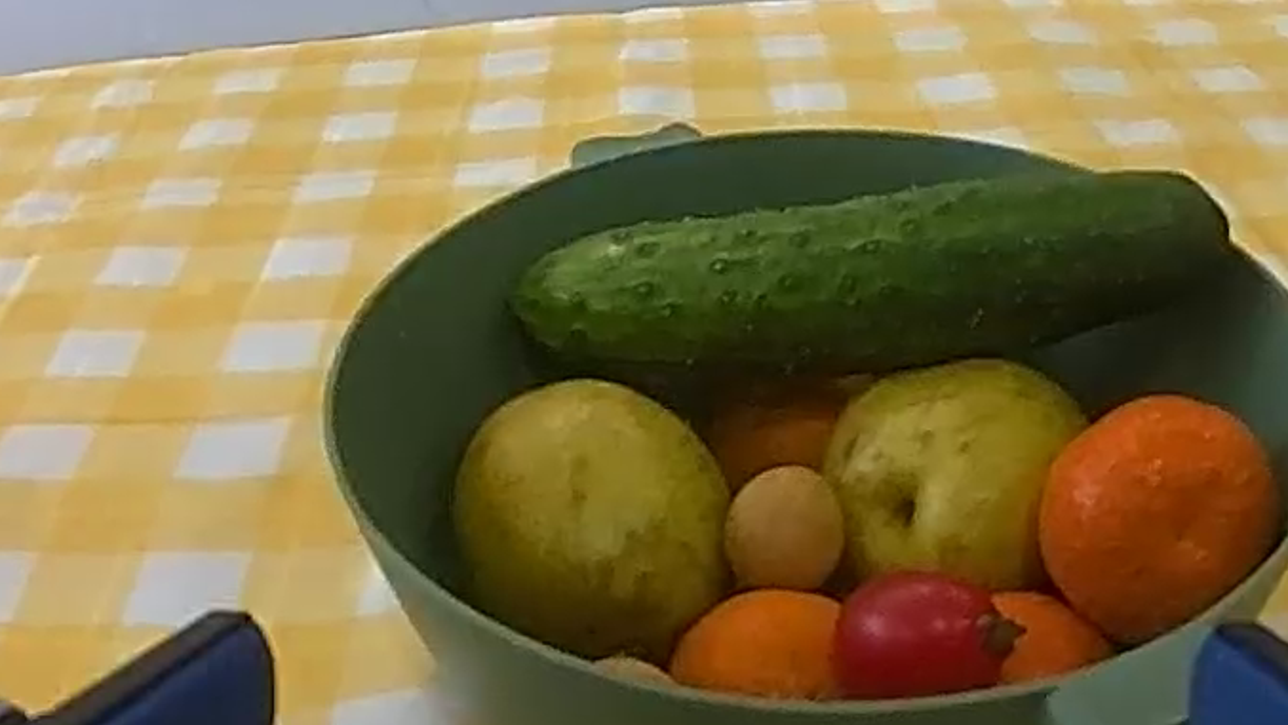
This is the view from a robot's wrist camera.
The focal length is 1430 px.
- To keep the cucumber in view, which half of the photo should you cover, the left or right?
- left
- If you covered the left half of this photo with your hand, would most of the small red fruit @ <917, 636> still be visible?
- yes
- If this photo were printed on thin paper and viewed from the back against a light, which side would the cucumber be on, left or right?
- left
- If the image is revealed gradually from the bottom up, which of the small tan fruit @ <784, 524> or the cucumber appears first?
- the small tan fruit
